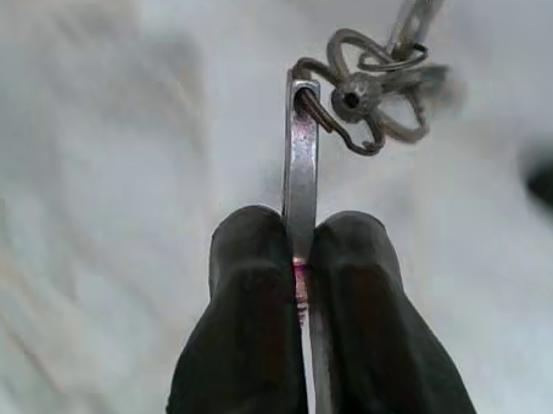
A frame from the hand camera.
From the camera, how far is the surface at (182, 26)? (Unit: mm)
843
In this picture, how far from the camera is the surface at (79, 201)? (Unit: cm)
94
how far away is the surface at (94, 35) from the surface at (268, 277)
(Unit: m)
0.95
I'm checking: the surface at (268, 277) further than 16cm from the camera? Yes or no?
no
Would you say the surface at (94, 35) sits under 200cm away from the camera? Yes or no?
yes
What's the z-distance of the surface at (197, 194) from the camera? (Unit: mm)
837
